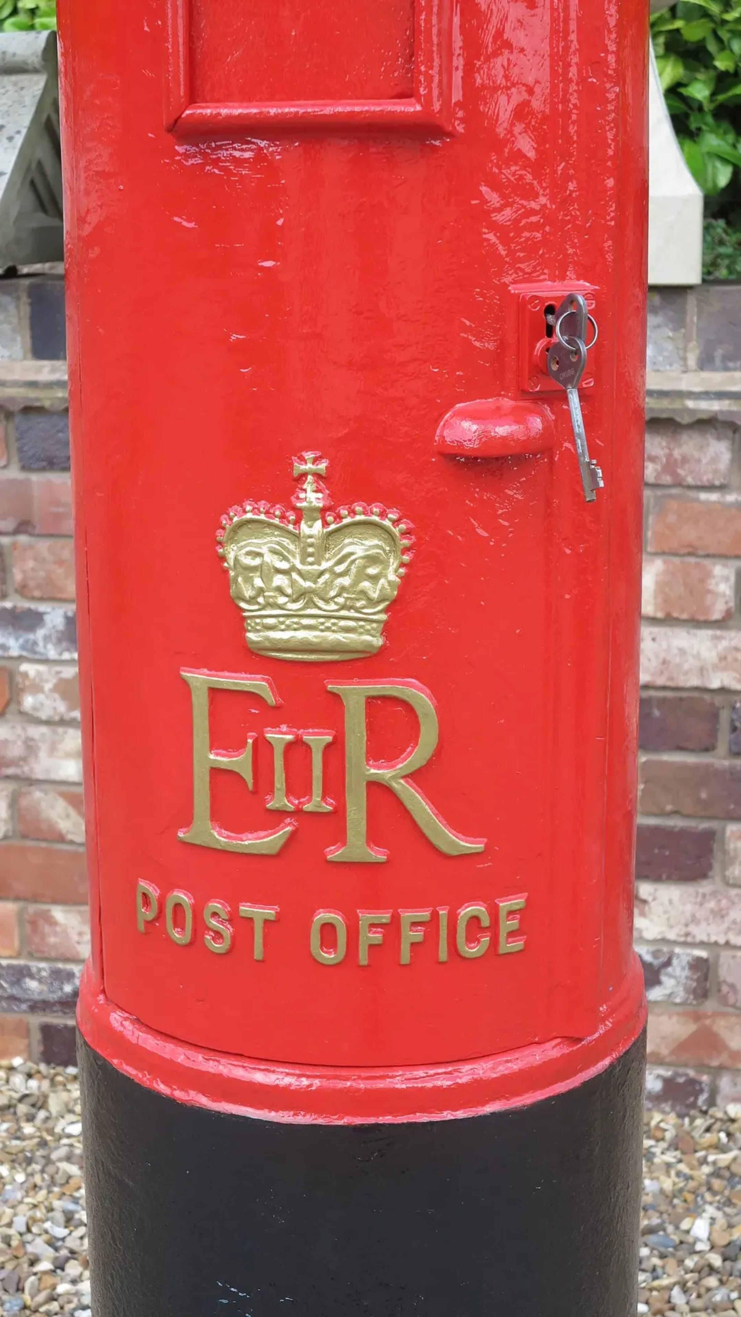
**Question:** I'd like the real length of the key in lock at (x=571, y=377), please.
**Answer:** 0.14 m

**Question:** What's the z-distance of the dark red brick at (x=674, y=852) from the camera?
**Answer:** 2.20 m

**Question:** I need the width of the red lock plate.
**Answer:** 0.05 m

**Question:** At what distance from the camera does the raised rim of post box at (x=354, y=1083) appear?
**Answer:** 1.46 m

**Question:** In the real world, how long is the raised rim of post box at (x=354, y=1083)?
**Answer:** 0.38 m

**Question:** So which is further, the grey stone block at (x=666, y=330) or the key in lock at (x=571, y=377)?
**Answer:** the grey stone block

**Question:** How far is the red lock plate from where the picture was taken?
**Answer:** 1.38 m

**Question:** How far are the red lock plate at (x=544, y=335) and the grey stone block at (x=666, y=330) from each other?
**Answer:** 0.71 m

